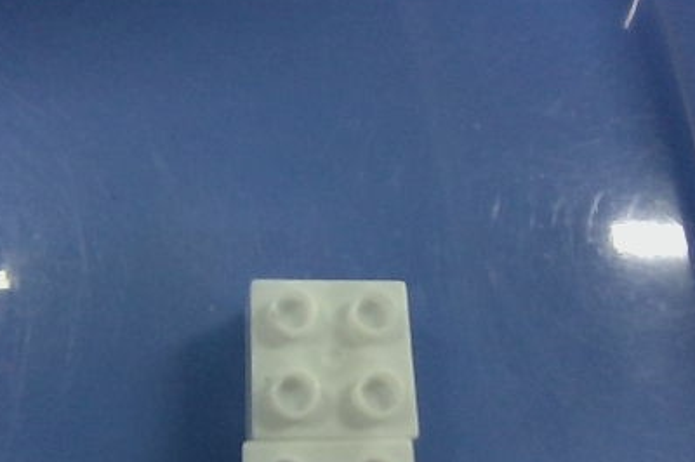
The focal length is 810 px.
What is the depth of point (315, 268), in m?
0.19
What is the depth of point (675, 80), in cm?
21.3
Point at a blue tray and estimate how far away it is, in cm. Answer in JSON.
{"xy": [47, 91], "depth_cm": 19.9}
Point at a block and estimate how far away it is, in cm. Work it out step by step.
Position in the image: (329, 346)
Endpoints: (249, 359), (410, 359)
Size in pixels = 410 − 249 = 161 px
Physical size ≈ 3.1 cm
Distance = focal length × physical size ÷ size in pixels = 810 × 3.1 ÷ 161 = 15.6 cm
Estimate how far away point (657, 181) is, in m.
0.20
